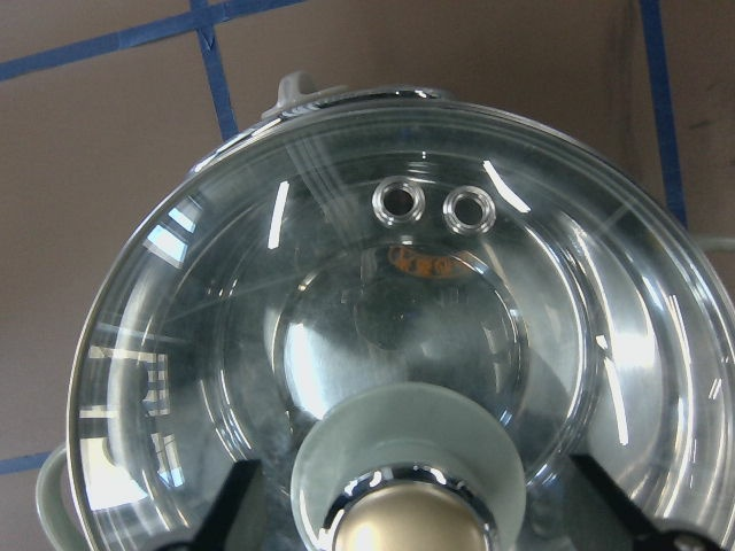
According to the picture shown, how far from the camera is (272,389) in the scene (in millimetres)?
254

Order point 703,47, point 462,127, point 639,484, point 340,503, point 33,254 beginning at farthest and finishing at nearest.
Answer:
point 33,254 > point 703,47 > point 639,484 > point 462,127 > point 340,503

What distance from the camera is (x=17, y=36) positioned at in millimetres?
302

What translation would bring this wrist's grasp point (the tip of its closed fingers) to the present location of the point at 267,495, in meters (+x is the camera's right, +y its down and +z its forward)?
(-0.061, 0.044, 0.087)

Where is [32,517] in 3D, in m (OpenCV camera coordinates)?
(-0.231, 0.166, 0.356)

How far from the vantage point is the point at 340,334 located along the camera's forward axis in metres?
0.255

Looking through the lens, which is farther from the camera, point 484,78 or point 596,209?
point 484,78

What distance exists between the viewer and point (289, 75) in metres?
0.294

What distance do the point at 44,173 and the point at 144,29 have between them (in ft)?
0.343

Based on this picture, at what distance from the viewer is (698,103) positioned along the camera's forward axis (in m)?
0.293

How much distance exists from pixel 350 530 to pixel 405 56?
250 mm

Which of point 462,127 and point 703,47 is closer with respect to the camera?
point 462,127

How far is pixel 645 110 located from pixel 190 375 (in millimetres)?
275

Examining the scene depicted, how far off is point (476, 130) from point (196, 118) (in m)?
0.195

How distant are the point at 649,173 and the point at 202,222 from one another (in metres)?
0.247

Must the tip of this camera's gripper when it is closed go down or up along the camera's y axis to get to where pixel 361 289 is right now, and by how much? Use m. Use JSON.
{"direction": "up", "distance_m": 0.052}

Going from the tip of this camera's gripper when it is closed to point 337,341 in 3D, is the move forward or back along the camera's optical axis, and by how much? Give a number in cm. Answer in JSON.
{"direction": "forward", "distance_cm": 9.7}

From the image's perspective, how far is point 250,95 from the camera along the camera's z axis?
30.3 cm

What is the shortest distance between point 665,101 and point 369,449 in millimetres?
265

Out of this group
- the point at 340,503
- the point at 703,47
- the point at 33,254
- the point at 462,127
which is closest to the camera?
the point at 340,503

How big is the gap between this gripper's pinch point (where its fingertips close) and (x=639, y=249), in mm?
105

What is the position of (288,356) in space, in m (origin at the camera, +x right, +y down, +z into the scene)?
(-0.040, 0.040, 0.251)

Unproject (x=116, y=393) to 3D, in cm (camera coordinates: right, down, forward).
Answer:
(-9.5, 4.5, 19.5)

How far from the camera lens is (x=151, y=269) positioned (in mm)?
186

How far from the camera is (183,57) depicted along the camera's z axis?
0.301 m

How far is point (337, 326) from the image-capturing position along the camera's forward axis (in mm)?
252

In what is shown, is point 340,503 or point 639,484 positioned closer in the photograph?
point 340,503
